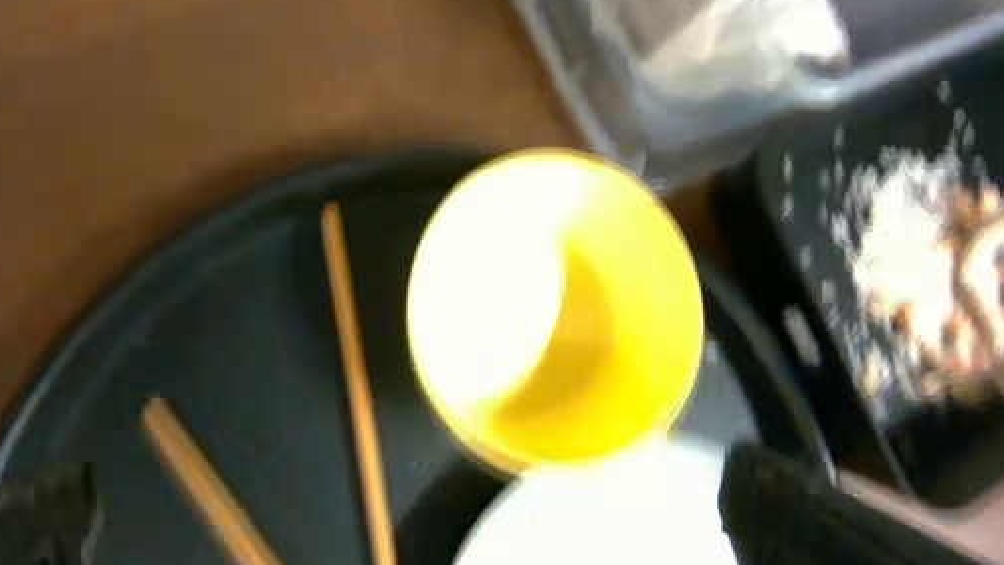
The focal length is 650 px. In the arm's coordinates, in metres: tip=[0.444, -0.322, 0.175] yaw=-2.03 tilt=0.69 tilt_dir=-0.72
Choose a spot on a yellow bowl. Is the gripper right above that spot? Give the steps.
Yellow bowl: pixel (553, 310)
Going straight down, the gripper lands at: (321, 418)
Offset right in the image ≈ 0.102 m
Offset up in the image ≈ 0.047 m
Image right, in the arm's axes = (cos(yaw), sin(yaw)) = (cos(-2.03), sin(-2.03)) = (-0.443, -0.896)
Image up, in the arm's axes = (-sin(yaw), cos(yaw)) = (0.896, -0.443)
Move = offset right × image right + offset up × image up = 0.102 × (-0.443, -0.896) + 0.047 × (0.896, -0.443) = (-0.003, -0.112) m
New position = tip + move = (0.444, -0.322) + (-0.003, -0.112) = (0.441, -0.434) m
Distance to move = √((-0.003)² + (-0.112)²) = 0.112 m
Lined up (within 0.02 m)? 0.112 ≥ 0.02, so no
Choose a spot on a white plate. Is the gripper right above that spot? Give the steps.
White plate: pixel (597, 534)
Going straight down, the gripper lands at: (321, 418)
Offset right in the image ≈ 0.120 m
Offset up in the image ≈ -0.049 m
Image right, in the arm's axes = (cos(yaw), sin(yaw)) = (cos(-2.03), sin(-2.03)) = (-0.443, -0.896)
Image up, in the arm's axes = (-sin(yaw), cos(yaw)) = (0.896, -0.443)
Move = offset right × image right + offset up × image up = 0.120 × (-0.443, -0.896) + (-0.049) × (0.896, -0.443) = (-0.097, -0.086) m
New position = tip + move = (0.444, -0.322) + (-0.097, -0.086) = (0.347, -0.408) m
Distance to move = √((-0.097)² + (-0.086)²) = 0.130 m
Lined up (within 0.02 m)? 0.130 ≥ 0.02, so no
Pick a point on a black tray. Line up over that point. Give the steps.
Black tray: pixel (204, 334)
Going straight down, the gripper lands at: (321, 418)
Offset right in the image ≈ -0.048 m
Offset up in the image ≈ 0.033 m
Image right, in the arm's axes = (cos(yaw), sin(yaw)) = (cos(-2.03), sin(-2.03)) = (-0.443, -0.896)
Image up, in the arm's axes = (-sin(yaw), cos(yaw)) = (0.896, -0.443)
Move = offset right × image right + offset up × image up = -0.048 × (-0.443, -0.896) + 0.033 × (0.896, -0.443) = (0.051, 0.028) m
New position = tip + move = (0.444, -0.322) + (0.051, 0.028) = (0.495, -0.294) m
Distance to move = √(0.051² + 0.028²) = 0.058 m
Lined up already (within 0.02 m)? 0.058 ≥ 0.02, so no
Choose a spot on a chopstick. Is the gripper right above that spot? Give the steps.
Chopstick: pixel (331, 225)
Going straight down, the gripper lands at: (321, 418)
Offset right in the image ≈ 0.001 m
Offset up in the image ≈ 0.080 m
Image right, in the arm's axes = (cos(yaw), sin(yaw)) = (cos(-2.03), sin(-2.03)) = (-0.443, -0.896)
Image up, in the arm's axes = (-sin(yaw), cos(yaw)) = (0.896, -0.443)
Move = offset right × image right + offset up × image up = 0.001 × (-0.443, -0.896) + 0.080 × (0.896, -0.443) = (0.071, -0.036) m
New position = tip + move = (0.444, -0.322) + (0.071, -0.036) = (0.515, -0.358) m
Distance to move = √(0.071² + (-0.036)²) = 0.080 m
Lined up (within 0.02 m)? 0.080 ≥ 0.02, so no
